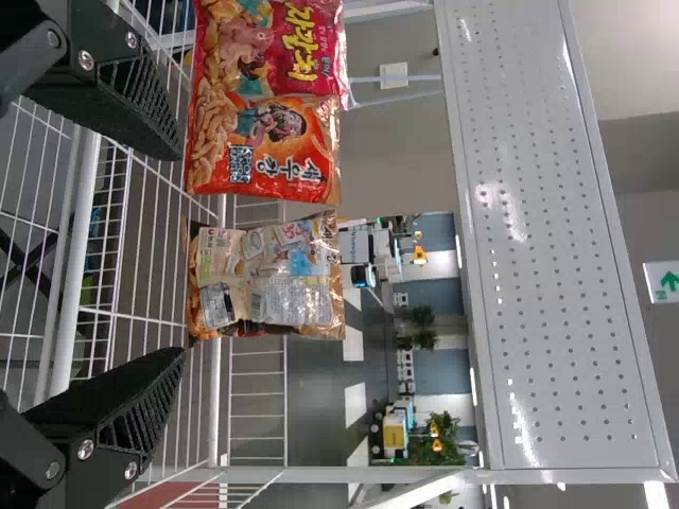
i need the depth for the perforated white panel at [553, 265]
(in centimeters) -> 51.9 centimeters
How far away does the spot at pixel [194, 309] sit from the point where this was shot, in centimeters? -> 49.9 centimeters
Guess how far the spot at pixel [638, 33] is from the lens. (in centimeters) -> 162.5 centimeters
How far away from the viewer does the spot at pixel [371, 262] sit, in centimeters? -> 469.8 centimeters
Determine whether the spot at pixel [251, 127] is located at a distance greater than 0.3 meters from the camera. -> yes
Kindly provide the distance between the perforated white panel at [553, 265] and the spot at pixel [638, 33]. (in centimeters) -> 166.9 centimeters
